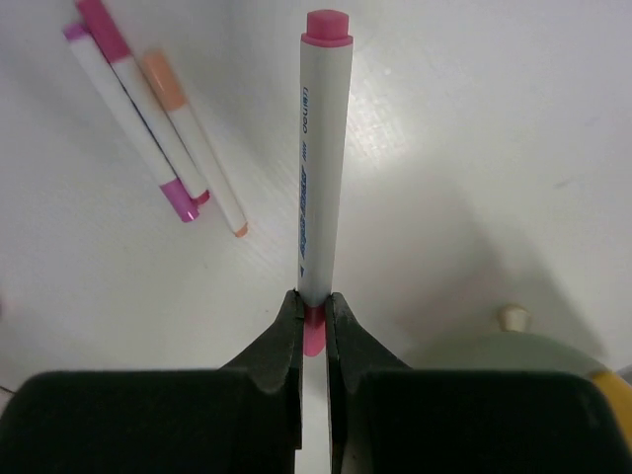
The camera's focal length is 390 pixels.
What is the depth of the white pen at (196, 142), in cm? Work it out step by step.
Real size: about 12.3 cm
Opposite edges: (148, 52), (245, 233)
Apparent size = sqrt((245 - 148)^2 + (233 - 52)^2) = 205 px
Depth = focal length * real size / apparent size = 390 * 12.3 / 205 = 23.4 cm
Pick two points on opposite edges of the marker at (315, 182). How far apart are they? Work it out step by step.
Real size: about 1.2 cm
Opposite edges: (299, 182), (340, 183)
Apparent size = sqrt((340 - 299)^2 + (183 - 182)^2) = 41 px
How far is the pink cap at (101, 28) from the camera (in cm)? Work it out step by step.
Real size: about 1.2 cm
Opposite edges: (92, 34), (113, 21)
Apparent size = sqrt((113 - 92)^2 + (34 - 21)^2) = 25 px
Depth = focal length * real size / apparent size = 390 * 1.2 / 25 = 18.7 cm
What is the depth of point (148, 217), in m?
0.264
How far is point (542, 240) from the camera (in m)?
0.308
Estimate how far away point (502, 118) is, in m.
0.249
